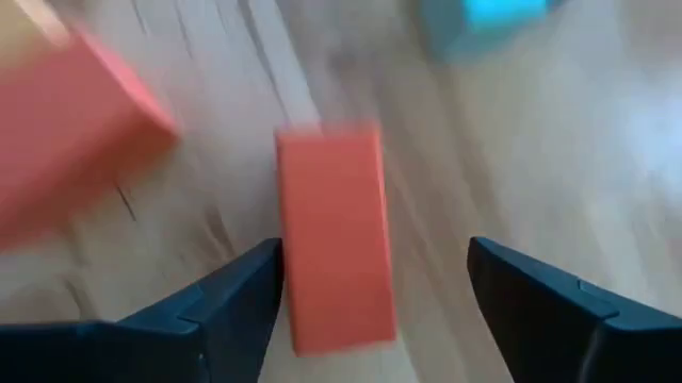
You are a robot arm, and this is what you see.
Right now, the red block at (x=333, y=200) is 29 mm from the gripper tips.
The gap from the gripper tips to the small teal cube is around 74 mm.
